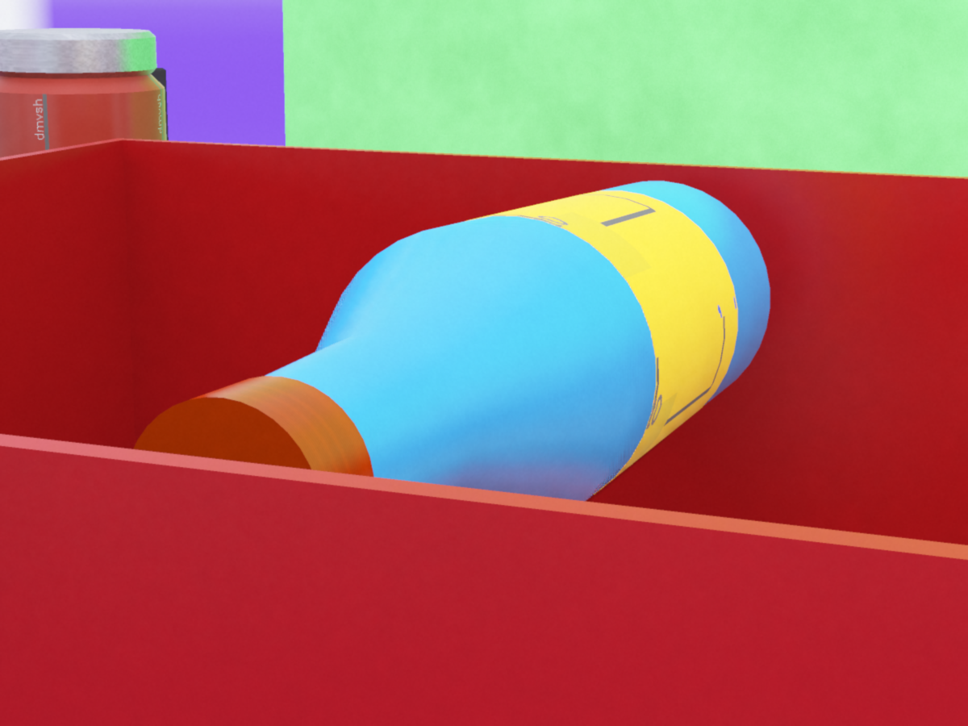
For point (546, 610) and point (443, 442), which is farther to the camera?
point (443, 442)

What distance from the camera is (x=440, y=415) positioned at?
10.28 inches

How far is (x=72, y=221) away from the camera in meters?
0.49

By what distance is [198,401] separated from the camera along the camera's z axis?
226mm

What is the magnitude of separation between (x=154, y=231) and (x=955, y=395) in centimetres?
23.9

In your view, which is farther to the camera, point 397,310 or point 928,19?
point 928,19

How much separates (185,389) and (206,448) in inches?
11.83

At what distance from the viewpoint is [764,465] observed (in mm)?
464

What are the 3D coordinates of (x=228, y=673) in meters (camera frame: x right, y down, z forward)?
(-0.027, 0.033, 0.180)

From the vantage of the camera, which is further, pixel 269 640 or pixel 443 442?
pixel 443 442

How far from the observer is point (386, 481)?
172 mm

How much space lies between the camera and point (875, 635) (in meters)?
0.15

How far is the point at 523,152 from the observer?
3.308 feet

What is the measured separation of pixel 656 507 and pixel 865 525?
0.06m

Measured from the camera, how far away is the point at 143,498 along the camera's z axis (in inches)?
7.06

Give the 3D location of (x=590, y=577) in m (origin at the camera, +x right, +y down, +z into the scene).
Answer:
(0.010, 0.021, 0.164)

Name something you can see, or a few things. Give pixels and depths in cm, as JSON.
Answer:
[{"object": "bottle", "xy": [508, 350], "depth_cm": 28.2}]

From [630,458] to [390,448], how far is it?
0.09 m
